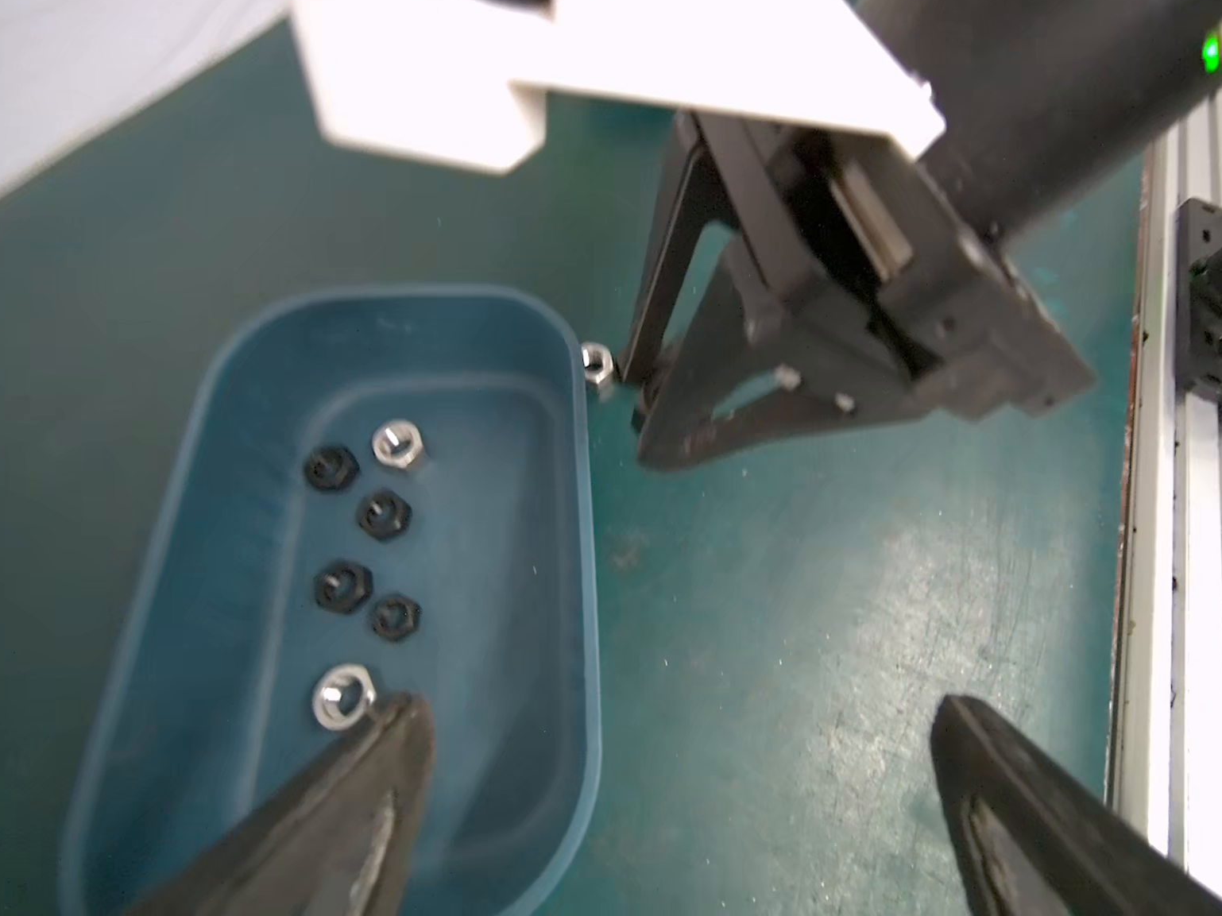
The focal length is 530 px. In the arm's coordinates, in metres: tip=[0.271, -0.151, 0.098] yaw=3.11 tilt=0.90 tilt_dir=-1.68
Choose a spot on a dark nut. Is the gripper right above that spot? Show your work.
Dark nut: pixel (397, 612)
Spot straight below the gripper: (654, 706)
Error right in the picture ~ -0.090 m
Error up in the picture ~ 0.028 m
Picture right, in the arm's axes = (cos(yaw), sin(yaw)) = (cos(3.11), sin(3.11)) = (-1.000, 0.032)
Picture up, in the arm's axes = (-sin(yaw), cos(yaw)) = (-0.032, -1.000)
Move = error right * picture right + error up * picture up = -0.090 * (-1.000, 0.032) + 0.028 * (-0.032, -1.000) = (0.089, -0.031) m
New position = tip + move = (0.271, -0.151) + (0.089, -0.031) = (0.360, -0.182) m
Length of the move = sqrt(0.089**2 + (-0.031)**2) = 0.094 m
Lined up (within 0.02 m)? 0.094 >= 0.02, so no
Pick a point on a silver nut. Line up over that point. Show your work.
Silver nut: pixel (344, 682)
Spot straight below the gripper: (654, 706)
Error right in the picture ~ -0.101 m
Error up in the picture ~ 0.007 m
Picture right, in the arm's axes = (cos(yaw), sin(yaw)) = (cos(3.11), sin(3.11)) = (-1.000, 0.032)
Picture up, in the arm's axes = (-sin(yaw), cos(yaw)) = (-0.032, -1.000)
Move = error right * picture right + error up * picture up = -0.101 * (-1.000, 0.032) + 0.007 * (-0.032, -1.000) = (0.101, -0.010) m
New position = tip + move = (0.271, -0.151) + (0.101, -0.010) = (0.372, -0.161) m
Length of the move = sqrt(0.101**2 + (-0.010)**2) = 0.101 m
Already lined up (within 0.02 m)? 0.101 >= 0.02, so no
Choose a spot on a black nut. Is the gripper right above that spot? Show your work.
Black nut: pixel (344, 583)
Spot straight below the gripper: (654, 706)
Error right in the picture ~ -0.109 m
Error up in the picture ~ 0.037 m
Picture right, in the arm's axes = (cos(yaw), sin(yaw)) = (cos(3.11), sin(3.11)) = (-1.000, 0.032)
Picture up, in the arm's axes = (-sin(yaw), cos(yaw)) = (-0.032, -1.000)
Move = error right * picture right + error up * picture up = -0.109 * (-1.000, 0.032) + 0.037 * (-0.032, -1.000) = (0.108, -0.040) m
New position = tip + move = (0.271, -0.151) + (0.108, -0.040) = (0.379, -0.191) m
Length of the move = sqrt(0.108**2 + (-0.040)**2) = 0.115 m
Lined up (within 0.02 m)? 0.115 >= 0.02, so no
